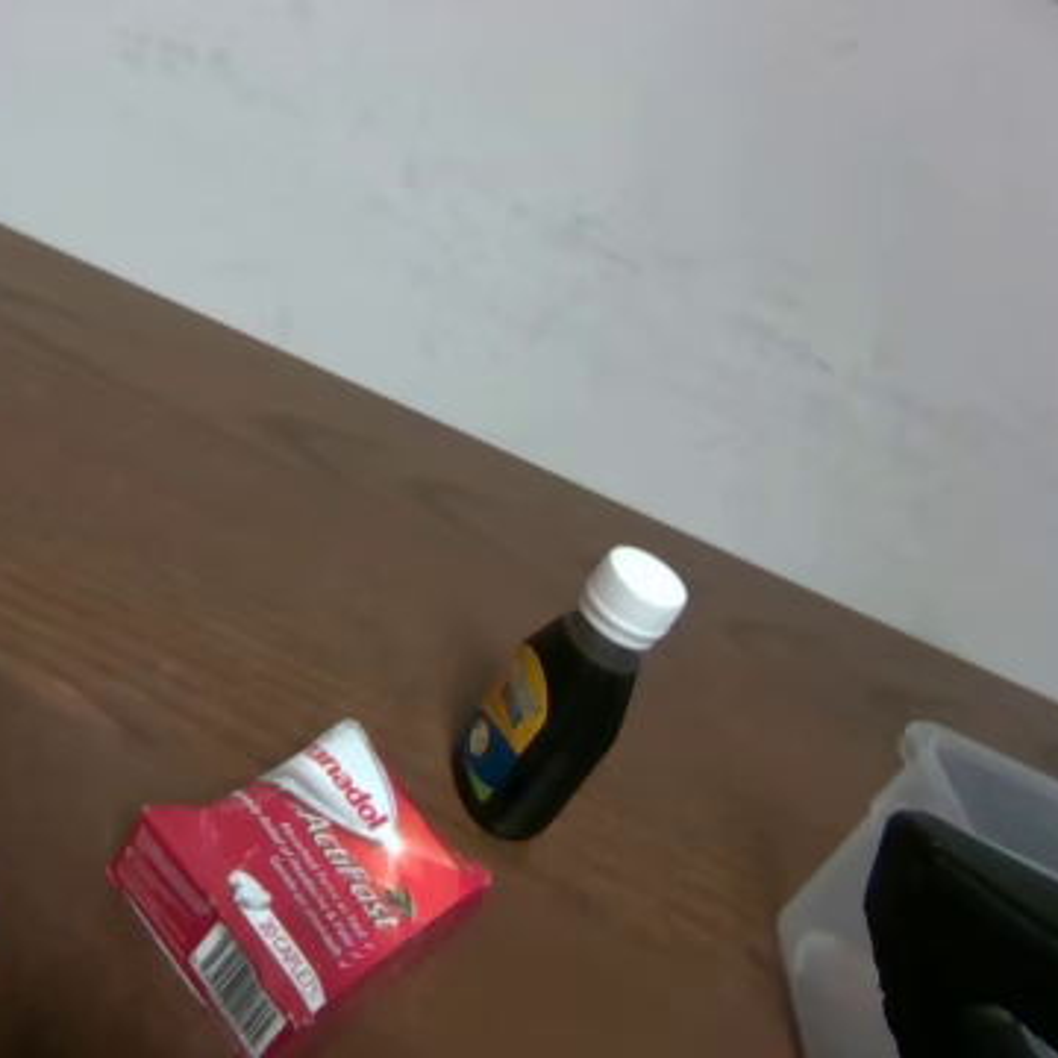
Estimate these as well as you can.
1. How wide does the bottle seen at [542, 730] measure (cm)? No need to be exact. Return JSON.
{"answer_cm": 4}
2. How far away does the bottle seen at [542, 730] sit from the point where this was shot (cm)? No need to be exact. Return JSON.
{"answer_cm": 32}
